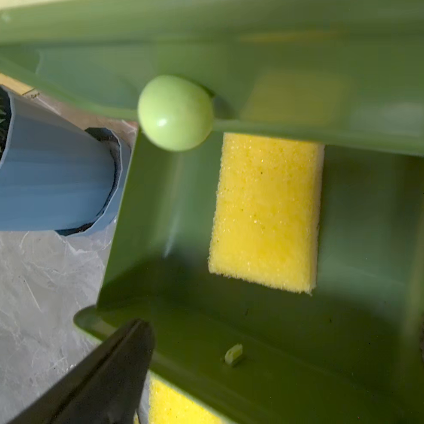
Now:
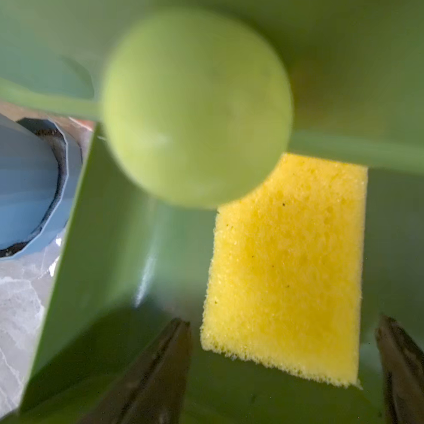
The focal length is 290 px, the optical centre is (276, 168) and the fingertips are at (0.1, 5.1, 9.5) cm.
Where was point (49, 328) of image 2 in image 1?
[113, 257]
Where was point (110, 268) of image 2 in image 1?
[150, 223]
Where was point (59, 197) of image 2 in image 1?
[115, 187]
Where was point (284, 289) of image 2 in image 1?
[261, 229]
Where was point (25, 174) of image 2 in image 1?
[92, 168]
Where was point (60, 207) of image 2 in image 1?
[116, 194]
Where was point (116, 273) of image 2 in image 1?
[154, 227]
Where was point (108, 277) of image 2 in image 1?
[149, 229]
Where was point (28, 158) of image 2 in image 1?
[94, 157]
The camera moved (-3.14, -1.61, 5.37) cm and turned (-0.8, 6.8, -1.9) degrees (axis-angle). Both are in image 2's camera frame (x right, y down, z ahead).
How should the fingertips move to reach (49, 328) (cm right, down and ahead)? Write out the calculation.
Match in image 1: (113, 257)
Lens distortion: small
With the camera's turn undone = (113, 257) rotated by (0.8, -6.8, 1.9) degrees = (62, 253)
Parallax in y = 253 - 328 = -75 px
Pixels from centre = 253 - 168 = 85 px
Depth = (focal length * move down - pixels from centre * move ahead) / parallax = (290 * (-1.61) - 85 * 5.37) / (-75) = (-466.9 - 456.45) / (-75) = -923.35 / (-75) = 12.3 cm
Right of the camera ~ -9.7 cm
Down from the camera ~ 6.3 cm
Offset = (right, down, depth) - fingertips = (-9.7, 6.3, 12.3) - (0.1, 5.1, 9.5) = (-9.8, 1.2, 2.8) cm
Between the fingers? no
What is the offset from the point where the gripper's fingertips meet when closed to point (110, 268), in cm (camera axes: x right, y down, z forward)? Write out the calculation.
Match in image 1: (150, 223)
Lens distortion: small
With the camera's turn undone = (150, 223) rotated by (0.8, -6.8, 1.9) degrees = (105, 217)
Parallax in y = 217 - 268 = -51 px
Pixels from centre = 217 - 168 = 49 px
Depth = (focal length * move down - pixels from centre * move ahead) / parallax = (290 * (-1.61) - 49 * 5.37) / (-51) = (-466.9 - 263.13) / (-51) = -730.03 / (-51) = 14.3 cm
Right of the camera ~ -8.3 cm
Down from the camera ~ 4.6 cm
Offset = (right, down, depth) - fingertips = (-8.3, 4.6, 14.3) - (0.1, 5.1, 9.5) = (-8.4, -0.5, 4.8) cm
Between the fingers? no
